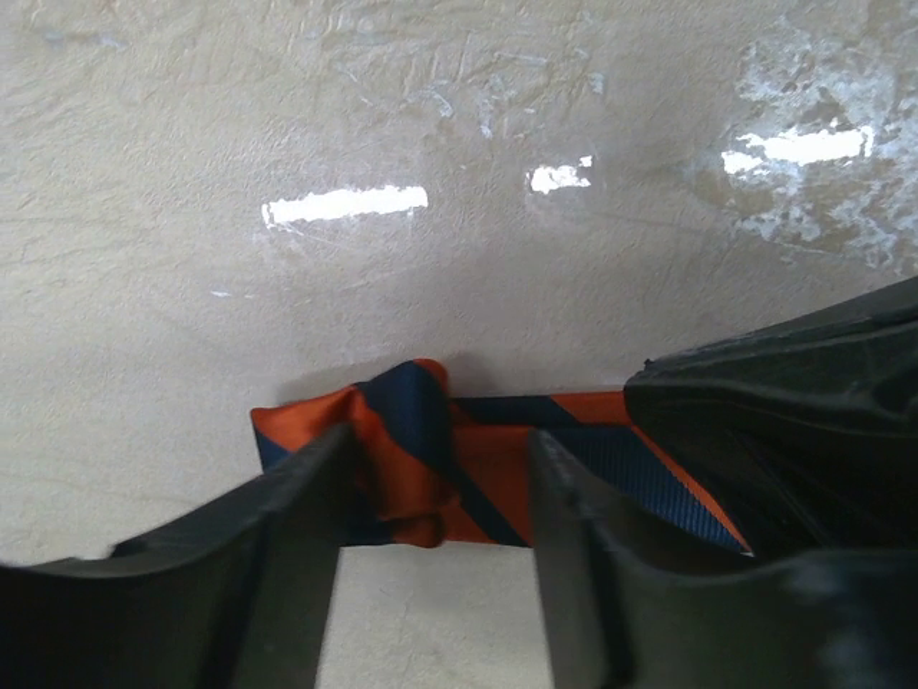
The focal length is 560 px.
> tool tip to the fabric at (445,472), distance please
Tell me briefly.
The fabric lies roughly 1.6 cm from the fingertips.
